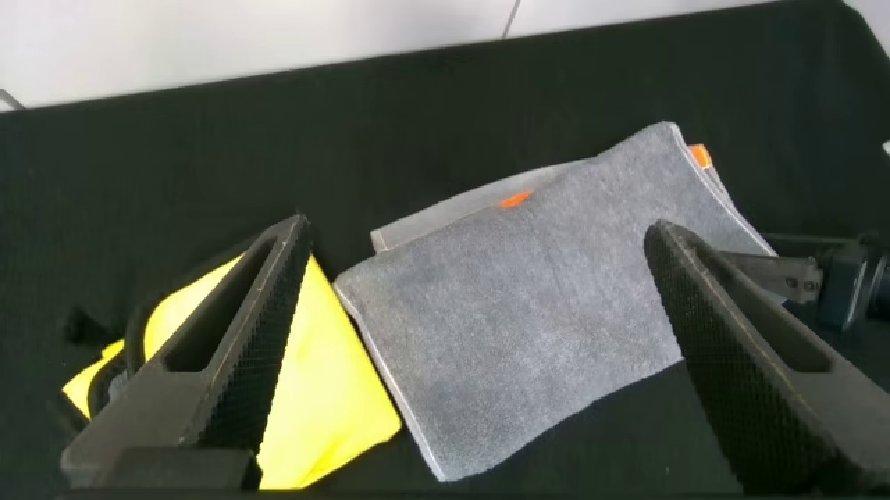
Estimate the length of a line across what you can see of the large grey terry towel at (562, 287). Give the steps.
True size ≈ 16.1 cm
Opposite edges: (518, 204), (616, 389)
Size in pixels = sqrt((616 - 518)^2 + (389 - 204)^2) = 209 px
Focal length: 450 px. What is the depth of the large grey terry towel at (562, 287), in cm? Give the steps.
Distance = focal length * true size / size in pixels = 450 * 16.1 / 209 = 34.7 cm
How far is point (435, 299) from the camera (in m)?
0.330
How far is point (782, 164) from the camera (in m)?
0.436
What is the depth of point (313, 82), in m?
0.384
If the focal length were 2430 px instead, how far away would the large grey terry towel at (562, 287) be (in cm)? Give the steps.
Distance = focal length * true size / size in pixels = 2430 * 16.1 / 209 = 187.2 cm
